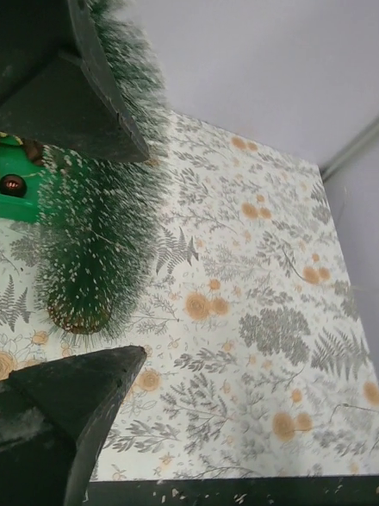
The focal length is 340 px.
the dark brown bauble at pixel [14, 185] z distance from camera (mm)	471
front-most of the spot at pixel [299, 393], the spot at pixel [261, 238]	spot at pixel [299, 393]
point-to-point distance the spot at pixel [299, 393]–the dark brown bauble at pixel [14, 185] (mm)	542
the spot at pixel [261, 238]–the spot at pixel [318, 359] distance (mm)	249
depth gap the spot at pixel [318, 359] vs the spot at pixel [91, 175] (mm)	341
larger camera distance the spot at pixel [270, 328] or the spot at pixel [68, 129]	spot at pixel [270, 328]
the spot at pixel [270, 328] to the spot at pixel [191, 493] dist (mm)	278
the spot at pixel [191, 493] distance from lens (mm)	415
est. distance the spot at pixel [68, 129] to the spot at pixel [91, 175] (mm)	142
